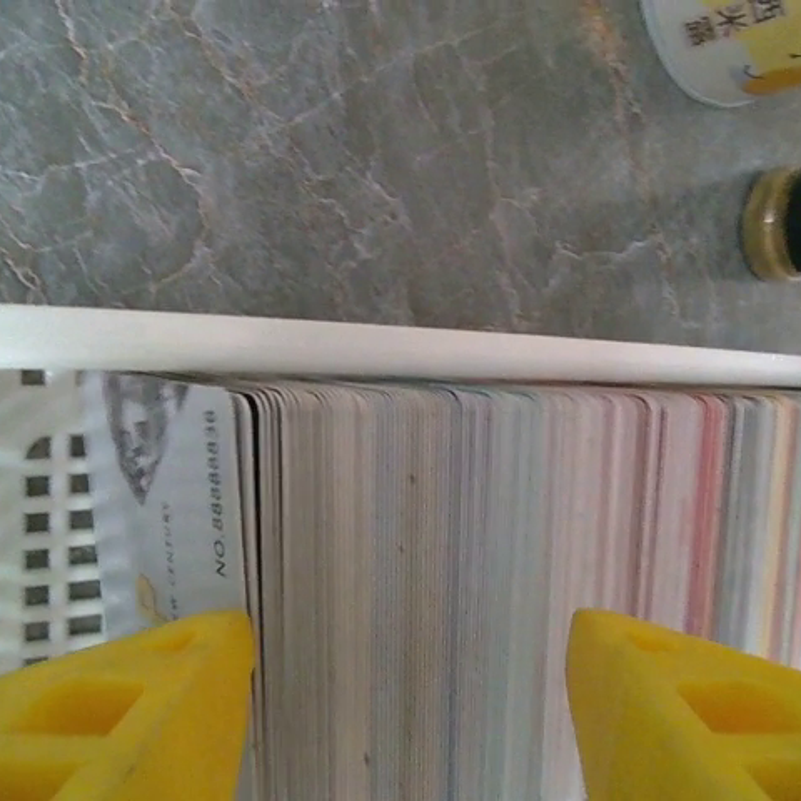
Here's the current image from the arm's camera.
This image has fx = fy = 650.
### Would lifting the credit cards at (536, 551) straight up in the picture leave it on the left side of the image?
no

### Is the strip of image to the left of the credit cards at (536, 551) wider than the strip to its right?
yes

